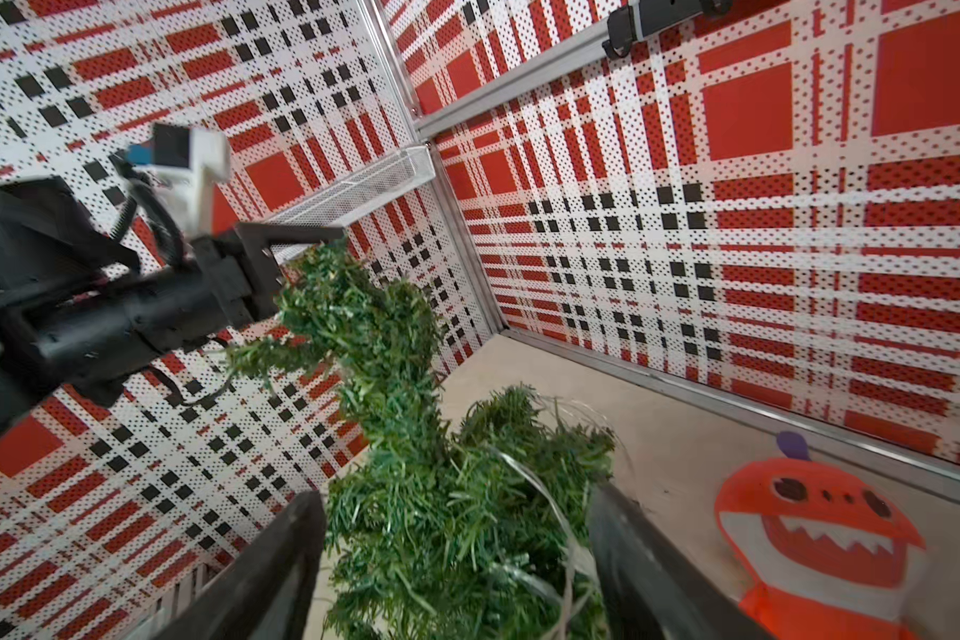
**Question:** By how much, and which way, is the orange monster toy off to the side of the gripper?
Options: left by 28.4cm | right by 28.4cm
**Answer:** right by 28.4cm

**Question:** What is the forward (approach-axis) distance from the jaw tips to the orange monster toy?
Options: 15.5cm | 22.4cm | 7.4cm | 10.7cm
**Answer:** 10.7cm

